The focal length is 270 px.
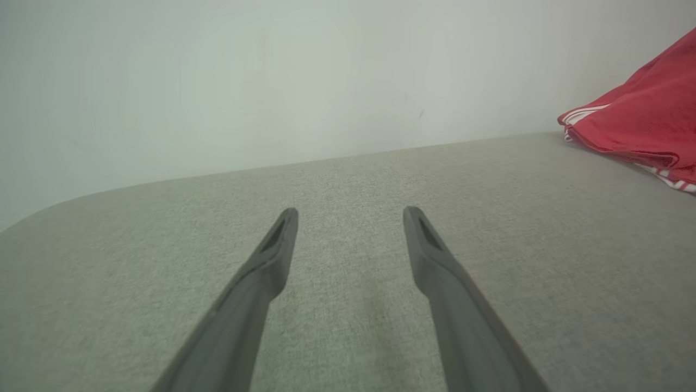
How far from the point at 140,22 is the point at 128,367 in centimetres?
44.3

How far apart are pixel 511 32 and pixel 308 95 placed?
387 mm

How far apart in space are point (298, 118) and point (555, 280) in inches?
16.70

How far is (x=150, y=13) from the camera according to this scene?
1.146 feet

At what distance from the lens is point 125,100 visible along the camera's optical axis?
0.393 m

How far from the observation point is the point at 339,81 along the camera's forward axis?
449mm

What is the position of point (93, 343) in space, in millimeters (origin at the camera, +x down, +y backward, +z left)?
(77, -141, 145)

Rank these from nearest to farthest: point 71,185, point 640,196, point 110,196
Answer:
point 640,196
point 110,196
point 71,185

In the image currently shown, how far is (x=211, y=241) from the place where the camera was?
0.205 m

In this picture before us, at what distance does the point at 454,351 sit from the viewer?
6.5 centimetres

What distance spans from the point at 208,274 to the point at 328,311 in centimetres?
8.8

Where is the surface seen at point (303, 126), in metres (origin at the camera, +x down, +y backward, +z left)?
(-0.145, -0.473, 0.083)

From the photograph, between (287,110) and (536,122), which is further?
(536,122)

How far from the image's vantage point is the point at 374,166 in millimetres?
308

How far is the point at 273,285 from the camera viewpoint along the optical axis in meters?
0.082

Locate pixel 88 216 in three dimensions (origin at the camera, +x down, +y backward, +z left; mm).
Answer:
(10, -265, 273)

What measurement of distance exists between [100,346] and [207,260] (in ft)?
0.238

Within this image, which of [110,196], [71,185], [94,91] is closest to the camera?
[110,196]

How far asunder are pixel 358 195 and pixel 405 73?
0.326 meters

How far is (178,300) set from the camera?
16.1cm

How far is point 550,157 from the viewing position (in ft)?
0.999

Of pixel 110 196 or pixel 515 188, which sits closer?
pixel 515 188

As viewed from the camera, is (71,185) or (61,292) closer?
(61,292)
